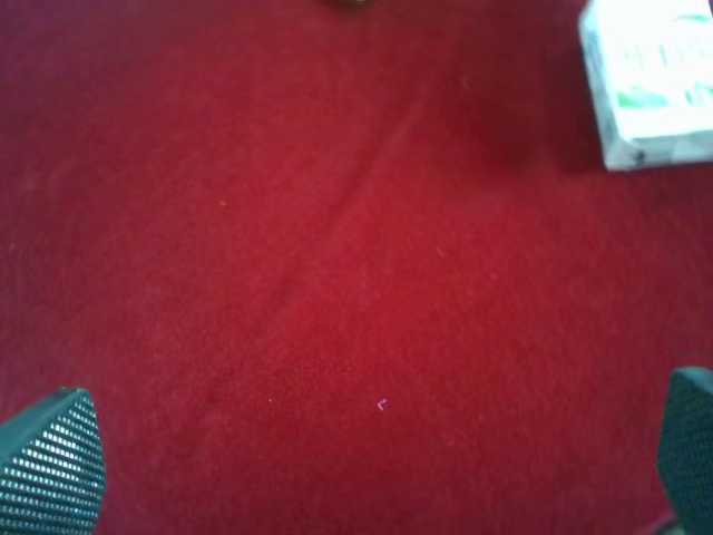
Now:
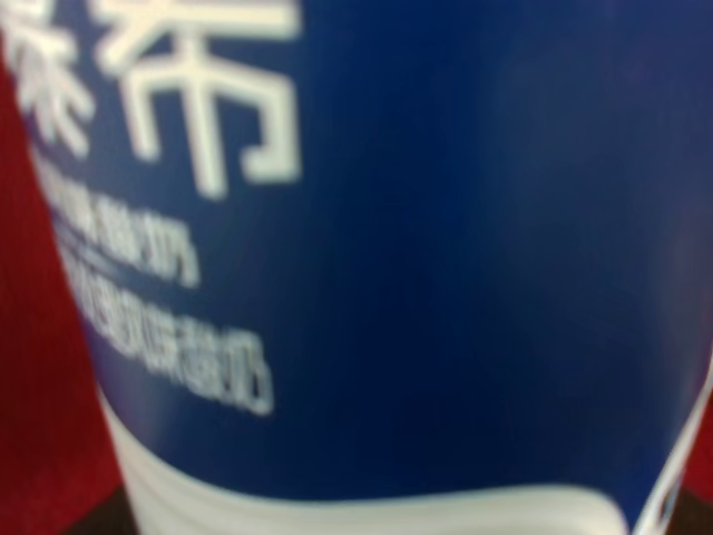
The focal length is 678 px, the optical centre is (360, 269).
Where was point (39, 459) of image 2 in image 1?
[132, 265]
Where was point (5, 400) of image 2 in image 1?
[110, 233]
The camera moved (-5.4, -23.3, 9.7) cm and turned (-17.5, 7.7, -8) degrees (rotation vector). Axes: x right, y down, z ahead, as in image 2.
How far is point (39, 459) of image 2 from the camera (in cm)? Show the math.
Same point in image 1: (132, 265)
Lens distortion: small
Without the rotation = (132, 265) rotated by (17.5, -7.7, 8) degrees = (26, 1)
Disparity in y = 1 - 459 = -458 px
Pixels from centre = 1 - 269 = -268 px
Depth = (focal length · move down - pixels from centre · move ahead) / disparity = (678 · (-23.3) - (-268) · 9.7) / (-458) = (-15797.4 - (-2599.6)) / (-458) = -13197.8 / (-458) = 28.8 cm
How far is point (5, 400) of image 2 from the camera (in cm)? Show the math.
Same point in image 1: (110, 233)
Lens distortion: small
Without the rotation = (110, 233) rotated by (17.5, -7.7, 8) degrees = (0, -42)
Disparity in y = -42 - 400 = -442 px
Pixels from centre = -42 - 269 = -311 px
Depth = (focal length · move down - pixels from centre · move ahead) / disparity = (678 · (-23.3) - (-311) · 9.7) / (-442) = (-15797.4 - (-3016.7)) / (-442) = -12780.7 / (-442) = 28.9 cm
